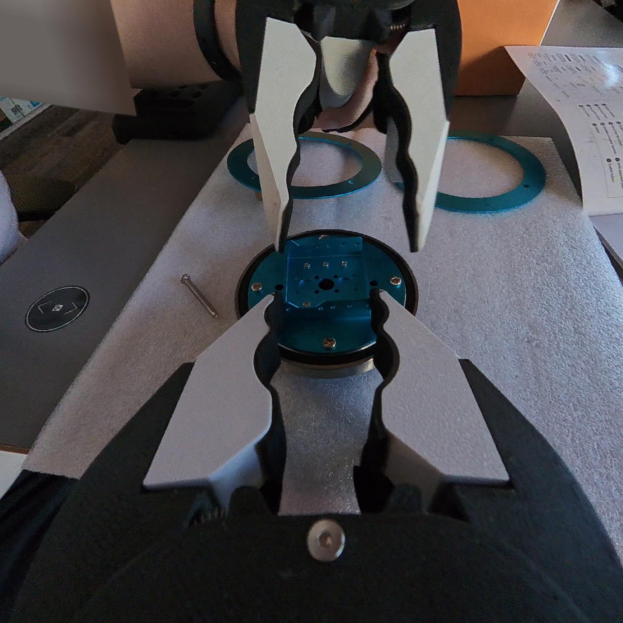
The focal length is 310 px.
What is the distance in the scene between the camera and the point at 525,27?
282mm

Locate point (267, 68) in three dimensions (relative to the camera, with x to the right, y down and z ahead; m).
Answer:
(-0.019, -0.110, 0.149)

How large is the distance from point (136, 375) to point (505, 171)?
0.290 metres

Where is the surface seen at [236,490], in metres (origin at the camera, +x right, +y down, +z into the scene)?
(-0.014, 0.034, 0.060)

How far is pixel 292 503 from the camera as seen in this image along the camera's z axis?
0.392 feet

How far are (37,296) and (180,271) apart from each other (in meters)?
0.089

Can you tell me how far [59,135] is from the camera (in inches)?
82.05

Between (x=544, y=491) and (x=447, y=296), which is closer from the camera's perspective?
(x=544, y=491)

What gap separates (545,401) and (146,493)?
15.4 centimetres

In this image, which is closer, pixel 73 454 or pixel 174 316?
pixel 73 454

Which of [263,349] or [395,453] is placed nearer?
[395,453]

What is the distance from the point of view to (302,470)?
12.6cm

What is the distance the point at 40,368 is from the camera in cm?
17.3

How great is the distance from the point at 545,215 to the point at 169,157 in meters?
0.312

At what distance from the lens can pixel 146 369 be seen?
162 millimetres

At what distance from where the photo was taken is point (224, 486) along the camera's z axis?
6.4 centimetres

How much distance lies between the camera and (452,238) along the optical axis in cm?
20.0

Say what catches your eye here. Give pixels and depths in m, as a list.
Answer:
- orange box (503, 30): 0.286 m
- loose screw (201, 297): 0.183 m
- bracket (325, 284): 0.164 m
- grey laptop lid (7, 353): 0.181 m
